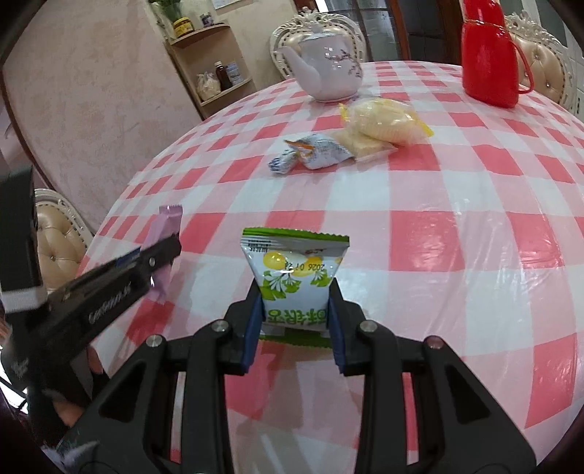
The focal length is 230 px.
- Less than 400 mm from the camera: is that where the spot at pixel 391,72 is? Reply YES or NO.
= NO
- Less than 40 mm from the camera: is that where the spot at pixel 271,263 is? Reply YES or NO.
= NO
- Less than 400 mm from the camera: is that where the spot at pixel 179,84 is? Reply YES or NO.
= NO
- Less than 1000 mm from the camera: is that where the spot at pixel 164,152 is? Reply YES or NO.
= YES
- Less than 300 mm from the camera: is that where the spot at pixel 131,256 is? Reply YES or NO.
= YES
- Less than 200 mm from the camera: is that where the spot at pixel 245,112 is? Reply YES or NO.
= NO
